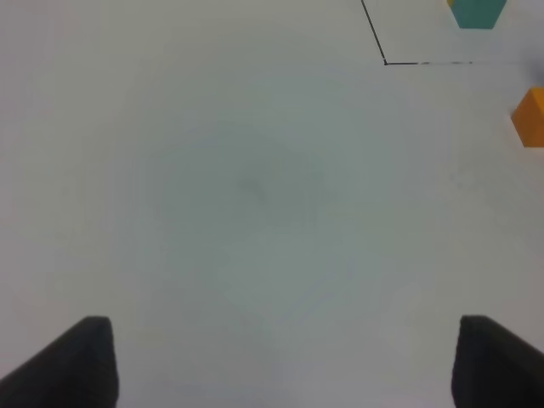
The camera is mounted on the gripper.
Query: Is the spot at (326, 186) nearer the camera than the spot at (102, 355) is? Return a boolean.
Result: false
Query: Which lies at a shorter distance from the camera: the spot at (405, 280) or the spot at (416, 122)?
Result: That would be the spot at (405, 280).
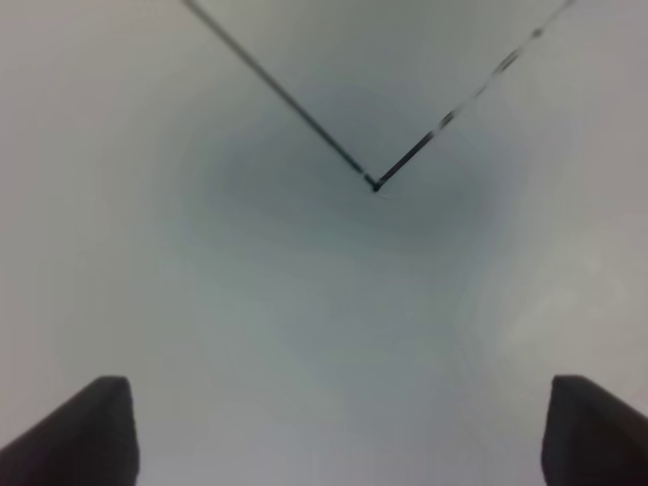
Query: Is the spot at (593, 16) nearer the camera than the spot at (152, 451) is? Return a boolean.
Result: true
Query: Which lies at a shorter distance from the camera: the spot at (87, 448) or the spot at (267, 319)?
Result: That would be the spot at (87, 448).
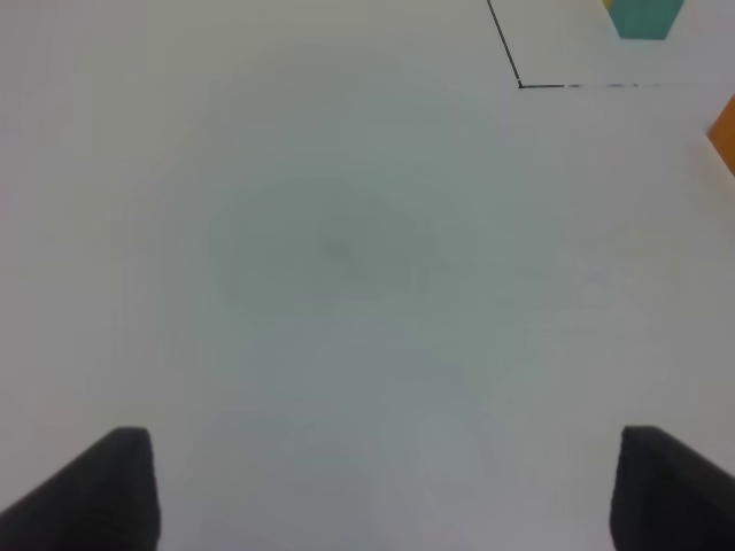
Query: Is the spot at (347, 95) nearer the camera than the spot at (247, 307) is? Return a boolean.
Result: false
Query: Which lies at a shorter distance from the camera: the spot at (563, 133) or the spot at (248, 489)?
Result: That would be the spot at (248, 489).
